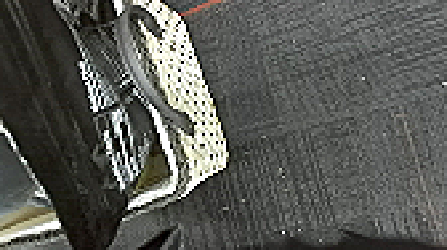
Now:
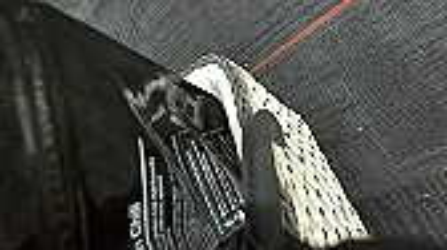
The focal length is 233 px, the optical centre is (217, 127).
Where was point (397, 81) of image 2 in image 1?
[252, 67]
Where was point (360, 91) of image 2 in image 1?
[228, 69]
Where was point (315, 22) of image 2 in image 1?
[211, 0]
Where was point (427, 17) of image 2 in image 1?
[281, 24]
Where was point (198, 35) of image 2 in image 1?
out of view
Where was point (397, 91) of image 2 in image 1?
[250, 75]
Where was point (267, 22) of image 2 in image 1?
out of view
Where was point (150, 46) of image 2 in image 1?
out of view
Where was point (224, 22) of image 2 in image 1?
out of view
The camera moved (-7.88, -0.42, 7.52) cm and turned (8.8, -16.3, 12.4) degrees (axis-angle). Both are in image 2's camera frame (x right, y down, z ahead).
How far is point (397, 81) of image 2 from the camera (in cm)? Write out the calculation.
Match in image 1: (252, 67)
Lens distortion: small
With the camera's turn undone = (252, 67) rotated by (-8.8, 16.3, -12.4) degrees = (311, 87)
Parallax in x = 311 − 397 = -86 px
Pixels from centre = 311 − 217 = 94 px
Depth = (focal length × move right − pixels from centre × move ahead) / parallax = (233 × (-7.88) − 94 × 7.52) / (-86) = (-1836.04 − 706.88) / (-86) = -2542.92 / (-86) = 29.6 cm
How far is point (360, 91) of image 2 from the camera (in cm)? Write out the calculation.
Match in image 1: (228, 69)
Lens distortion: small
With the camera's turn undone = (228, 69) rotated by (-8.8, 16.3, -12.4) degrees = (286, 96)
Parallax in x = 286 − 360 = -74 px
Pixels from centre = 286 − 217 = 69 px
Depth = (focal length × move right − pixels from centre × move ahead) / parallax = (233 × (-7.88) − 69 × 7.52) / (-74) = (-1836.04 − 518.88) / (-74) = -2354.92 / (-74) = 31.8 cm
